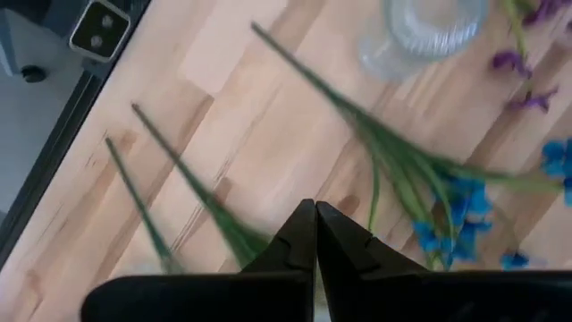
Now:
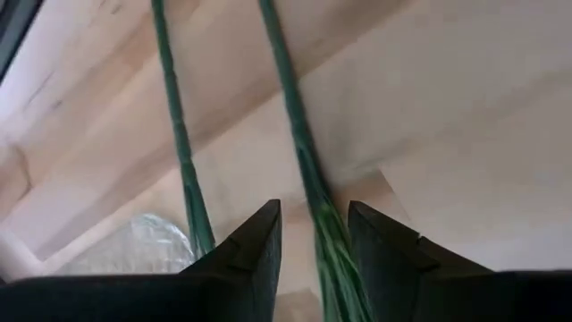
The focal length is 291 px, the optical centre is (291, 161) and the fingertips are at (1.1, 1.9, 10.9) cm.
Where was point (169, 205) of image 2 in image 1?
[141, 250]
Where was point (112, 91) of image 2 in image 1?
[96, 201]
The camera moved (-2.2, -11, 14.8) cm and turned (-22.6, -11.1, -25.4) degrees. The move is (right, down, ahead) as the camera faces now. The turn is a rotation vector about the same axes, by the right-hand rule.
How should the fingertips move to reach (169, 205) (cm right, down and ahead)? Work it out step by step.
Match in image 1: (141, 250)
Lens distortion: small
With the camera's turn undone = (141, 250) rotated by (22.6, 11.1, 25.4) degrees = (209, 78)
Disparity in y = 78 - 205 = -127 px
Pixels from centre = 78 - 161 = -83 px
Depth = (focal length · move down - pixels from centre · move ahead) / disparity = (291 · (-11) - (-83) · 14.8) / (-127) = (-3201 - (-1228.4)) / (-127) = -1972.6 / (-127) = 15.5 cm
Right of the camera = (x - centre x) · depth / focal length = (169 - 291) · 15.5 / 291 = -6.5 cm
Down from the camera = (y - centre y) · depth / focal length = (205 - 161) · 15.5 / 291 = 2.3 cm
Offset = (right, down, depth) - fingertips = (-6.5, 2.3, 15.5) - (1.1, 1.9, 10.9) = (-7.6, 0.4, 4.6) cm
Is that point where the fingertips would close? no
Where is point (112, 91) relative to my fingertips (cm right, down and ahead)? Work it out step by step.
Match in image 1: (96, 201)
Lens distortion: small
With the camera's turn undone = (96, 201) rotated by (22.6, 11.1, 25.4) degrees = (183, 15)
Disparity in y = 15 - 91 = -76 px
Pixels from centre = 15 - 161 = -146 px
Depth = (focal length · move down - pixels from centre · move ahead) / disparity = (291 · (-11) - (-146) · 14.8) / (-76) = (-3201 - (-2160.8)) / (-76) = -1040.2 / (-76) = 13.7 cm
Right of the camera ≈ -8.6 cm
Down from the camera ≈ -3.3 cm
Offset = (right, down, depth) - fingertips = (-8.6, -3.3, 13.7) - (1.1, 1.9, 10.9) = (-9.7, -5.2, 2.8) cm
Is that point where the fingertips would close? no
